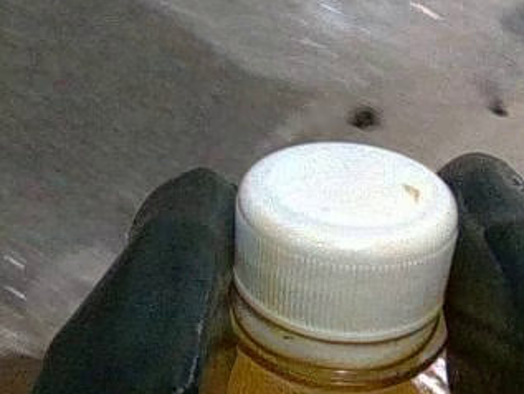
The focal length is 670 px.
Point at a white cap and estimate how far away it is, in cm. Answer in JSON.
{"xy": [346, 234], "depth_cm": 7.3}
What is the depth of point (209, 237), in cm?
7.4
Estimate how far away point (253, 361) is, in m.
0.08
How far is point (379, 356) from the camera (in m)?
0.08
